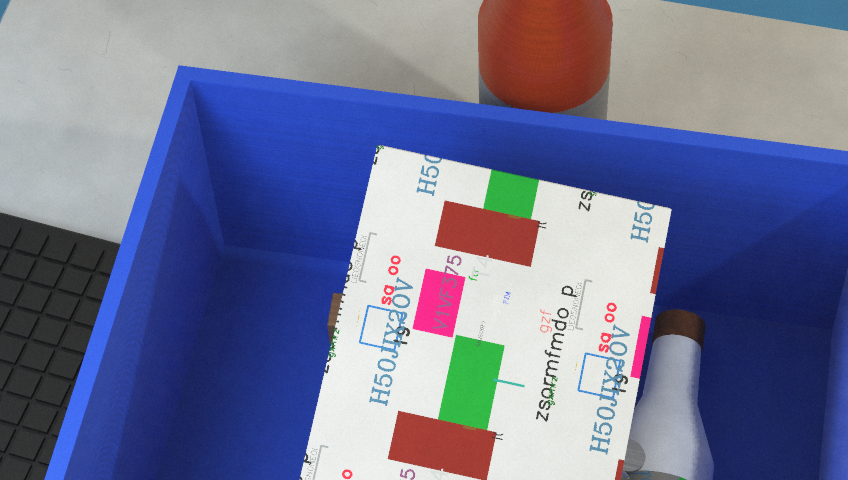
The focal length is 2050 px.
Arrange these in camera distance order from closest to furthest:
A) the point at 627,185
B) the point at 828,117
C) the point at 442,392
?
the point at 442,392
the point at 627,185
the point at 828,117

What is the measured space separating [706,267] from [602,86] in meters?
0.131

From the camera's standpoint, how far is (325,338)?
1.256m

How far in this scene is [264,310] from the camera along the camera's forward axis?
126.9 cm

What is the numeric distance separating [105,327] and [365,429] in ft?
0.499

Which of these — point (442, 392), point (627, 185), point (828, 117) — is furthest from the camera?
point (828, 117)

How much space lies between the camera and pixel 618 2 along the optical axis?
1.402 metres

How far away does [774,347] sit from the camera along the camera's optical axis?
48.90 inches

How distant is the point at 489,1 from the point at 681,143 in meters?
0.133

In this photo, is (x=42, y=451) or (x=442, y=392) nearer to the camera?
(x=442, y=392)

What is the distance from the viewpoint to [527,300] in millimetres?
1046

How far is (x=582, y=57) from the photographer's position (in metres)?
1.133

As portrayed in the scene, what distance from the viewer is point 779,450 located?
120.3cm

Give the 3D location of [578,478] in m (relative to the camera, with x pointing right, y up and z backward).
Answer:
(0.077, -0.119, -1.022)

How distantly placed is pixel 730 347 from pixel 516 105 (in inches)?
8.27

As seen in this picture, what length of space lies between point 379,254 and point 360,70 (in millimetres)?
350

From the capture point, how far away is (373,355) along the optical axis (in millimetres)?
1034

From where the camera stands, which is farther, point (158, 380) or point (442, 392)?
point (158, 380)

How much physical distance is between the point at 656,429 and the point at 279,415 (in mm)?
230

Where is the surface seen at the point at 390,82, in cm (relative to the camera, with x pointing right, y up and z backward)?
(-2.2, 10.5, -137.0)

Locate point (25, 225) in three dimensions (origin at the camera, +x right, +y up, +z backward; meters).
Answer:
(-0.252, 0.009, -1.297)

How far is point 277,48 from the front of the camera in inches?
54.70

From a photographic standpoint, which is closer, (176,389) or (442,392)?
(442,392)
